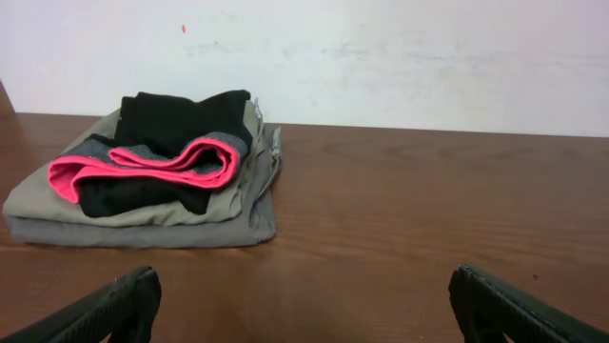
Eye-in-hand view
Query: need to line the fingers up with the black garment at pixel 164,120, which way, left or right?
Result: Left
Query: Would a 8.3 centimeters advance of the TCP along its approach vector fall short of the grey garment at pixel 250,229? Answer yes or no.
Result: Yes
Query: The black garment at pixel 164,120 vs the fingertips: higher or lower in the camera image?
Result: Higher
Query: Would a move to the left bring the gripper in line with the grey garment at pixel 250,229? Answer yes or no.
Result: Yes
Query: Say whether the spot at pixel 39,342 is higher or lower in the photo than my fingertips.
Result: Lower
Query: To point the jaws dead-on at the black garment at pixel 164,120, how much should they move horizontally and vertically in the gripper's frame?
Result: Left by 186 millimeters, then down by 44 millimeters
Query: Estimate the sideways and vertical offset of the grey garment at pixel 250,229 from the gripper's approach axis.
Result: Left by 58 millimeters, then down by 120 millimeters
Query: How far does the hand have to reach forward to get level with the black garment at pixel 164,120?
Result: 316 millimeters
